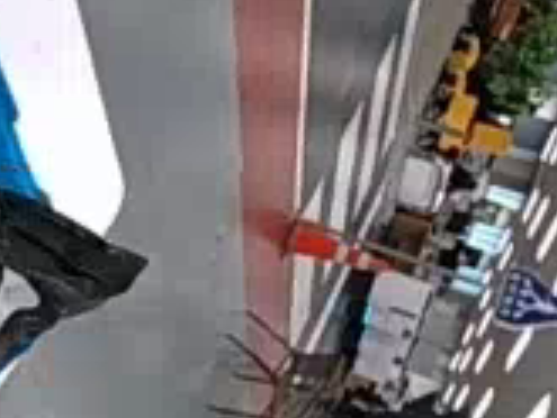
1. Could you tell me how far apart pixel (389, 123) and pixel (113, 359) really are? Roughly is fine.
I get 5.1m.
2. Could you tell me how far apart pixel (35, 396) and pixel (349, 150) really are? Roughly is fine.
I get 4.2m.
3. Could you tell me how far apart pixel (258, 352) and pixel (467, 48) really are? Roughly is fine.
I get 6.6m.
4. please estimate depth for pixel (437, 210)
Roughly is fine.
Estimated at 10.1m.
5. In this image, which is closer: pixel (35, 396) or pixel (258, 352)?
Pixel (35, 396) is closest.
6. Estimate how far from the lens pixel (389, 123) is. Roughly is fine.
Approximately 7.7m.
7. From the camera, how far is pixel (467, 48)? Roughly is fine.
About 10.6m.
